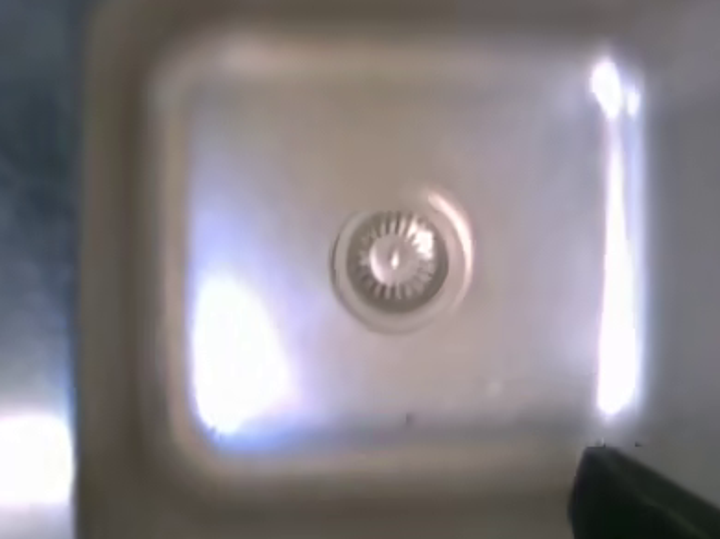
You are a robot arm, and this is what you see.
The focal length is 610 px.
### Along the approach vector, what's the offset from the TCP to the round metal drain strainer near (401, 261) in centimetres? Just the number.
20.0

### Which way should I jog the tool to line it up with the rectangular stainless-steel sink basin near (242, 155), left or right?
left

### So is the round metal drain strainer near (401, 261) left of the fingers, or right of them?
right

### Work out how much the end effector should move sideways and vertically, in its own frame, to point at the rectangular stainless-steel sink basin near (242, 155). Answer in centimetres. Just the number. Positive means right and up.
[-2.2, -2.8]

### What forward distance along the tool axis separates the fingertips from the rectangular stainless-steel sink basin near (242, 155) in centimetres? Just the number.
21.9

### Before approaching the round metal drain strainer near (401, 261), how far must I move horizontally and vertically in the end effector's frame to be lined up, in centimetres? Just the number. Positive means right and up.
[5.9, -7.8]

